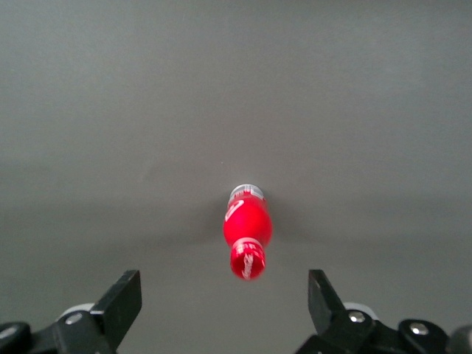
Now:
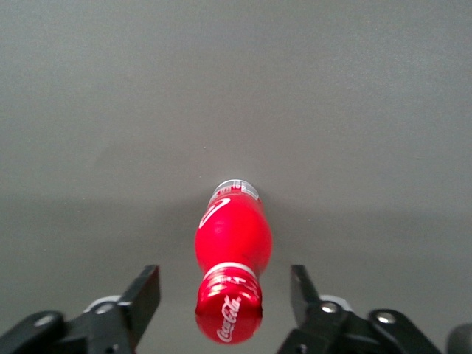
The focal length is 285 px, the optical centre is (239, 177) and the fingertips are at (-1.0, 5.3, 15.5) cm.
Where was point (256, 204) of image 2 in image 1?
[263, 202]
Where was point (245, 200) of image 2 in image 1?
[254, 201]
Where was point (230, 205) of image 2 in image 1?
[244, 205]
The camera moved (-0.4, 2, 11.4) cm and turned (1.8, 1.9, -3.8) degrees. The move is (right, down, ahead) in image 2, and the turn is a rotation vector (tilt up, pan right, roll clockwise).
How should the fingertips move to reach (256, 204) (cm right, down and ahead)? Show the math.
Match in image 1: (263, 202)
Lens distortion: small
With the camera's turn undone = (263, 202) rotated by (-1.8, -1.9, 3.8) degrees = (252, 212)
Shift in y = 212 − 204 = 8 px, too small to triangulate
Depth ≈ 23.2 cm
Right of the camera = (x − centre x) × depth ÷ focal length = (256 − 239) × 23.2 ÷ 285 = 1.4 cm
Down from the camera = (y − centre y) × depth ÷ focal length = (204 − 177) × 23.2 ÷ 285 = 2.2 cm
Offset = (right, down, depth) − fingertips = (1.4, 2.2, 23.2) − (-1.0, 5.3, 15.5) = (2.4, -3.1, 7.7) cm
Between the fingers? no
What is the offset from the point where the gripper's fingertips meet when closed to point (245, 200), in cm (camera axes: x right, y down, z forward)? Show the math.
Match in image 1: (254, 201)
Lens distortion: small, but there's too little parallax to triangulate reliably
Depth ≈ 21.2 cm
Right of the camera = (x − centre x) × depth ÷ focal length = (245 − 239) × 21.2 ÷ 285 = 0.4 cm
Down from the camera = (y − centre y) × depth ÷ focal length = (200 − 177) × 21.2 ÷ 285 = 1.7 cm
Offset = (right, down, depth) − fingertips = (0.4, 1.7, 21.2) − (-1.0, 5.3, 15.5) = (1.4, -3.6, 5.7) cm
Between the fingers? no
